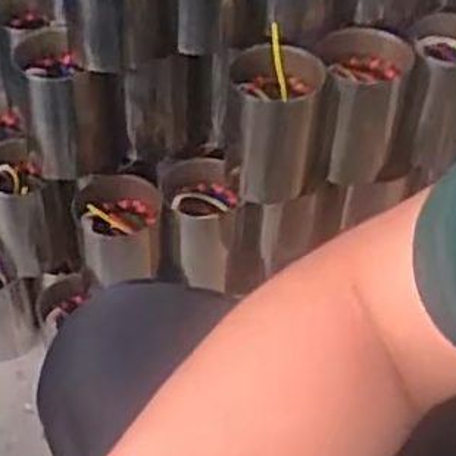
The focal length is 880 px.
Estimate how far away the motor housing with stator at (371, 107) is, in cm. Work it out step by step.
Endpoints: (363, 27), (373, 182)
Physical size: about 16.1 cm
Size in pixels = sqrt((373 - 363)^2 + (182 - 27)^2) = 155 px
Depth = focal length * physical size / size in pixels = 880 * 16.1 / 155 = 91.4 cm
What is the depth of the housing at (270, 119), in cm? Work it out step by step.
Endpoints: (281, 45), (275, 203)
Physical size: about 16.2 cm
Size in pixels = sqrt((281 - 275)^2 + (203 - 45)^2) = 158 px
Depth = focal length * physical size / size in pixels = 880 * 16.2 / 158 = 90.2 cm
